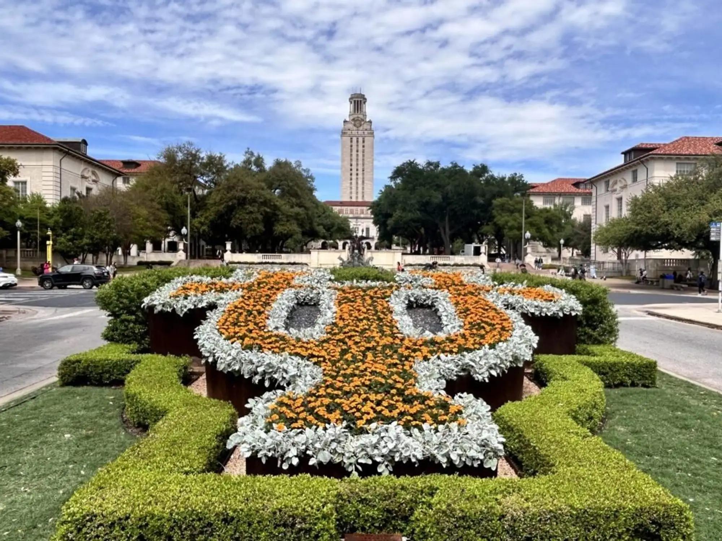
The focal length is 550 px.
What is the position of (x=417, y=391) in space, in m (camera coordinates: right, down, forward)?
(0.51, 1.10, 4.98)

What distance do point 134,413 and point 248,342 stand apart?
148 centimetres

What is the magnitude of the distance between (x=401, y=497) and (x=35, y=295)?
96.0ft

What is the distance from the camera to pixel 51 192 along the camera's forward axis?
162 ft

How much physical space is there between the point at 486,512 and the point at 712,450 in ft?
12.3

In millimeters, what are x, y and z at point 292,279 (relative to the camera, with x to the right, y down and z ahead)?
(-1306, 169, 10516)

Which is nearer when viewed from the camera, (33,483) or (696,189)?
(33,483)

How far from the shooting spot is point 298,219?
184 ft

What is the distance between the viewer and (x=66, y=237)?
40781 millimetres

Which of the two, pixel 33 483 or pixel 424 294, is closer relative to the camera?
pixel 33 483

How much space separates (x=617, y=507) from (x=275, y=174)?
54995mm

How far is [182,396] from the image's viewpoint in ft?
20.0

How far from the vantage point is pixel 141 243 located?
1964 inches

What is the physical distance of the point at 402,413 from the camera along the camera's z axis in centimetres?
462

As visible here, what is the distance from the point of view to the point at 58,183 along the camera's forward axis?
5022cm

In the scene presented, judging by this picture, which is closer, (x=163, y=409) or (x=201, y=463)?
(x=201, y=463)

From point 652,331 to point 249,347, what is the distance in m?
13.3

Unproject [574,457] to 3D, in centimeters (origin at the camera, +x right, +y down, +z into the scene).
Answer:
(159, 139, 411)

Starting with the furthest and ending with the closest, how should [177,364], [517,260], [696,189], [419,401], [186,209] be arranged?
1. [517,260]
2. [186,209]
3. [696,189]
4. [177,364]
5. [419,401]

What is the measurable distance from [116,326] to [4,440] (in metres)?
3.76

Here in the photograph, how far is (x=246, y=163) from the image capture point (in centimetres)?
5725

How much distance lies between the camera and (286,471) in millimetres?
4168

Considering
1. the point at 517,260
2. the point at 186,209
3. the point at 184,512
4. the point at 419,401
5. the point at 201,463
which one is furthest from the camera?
the point at 517,260
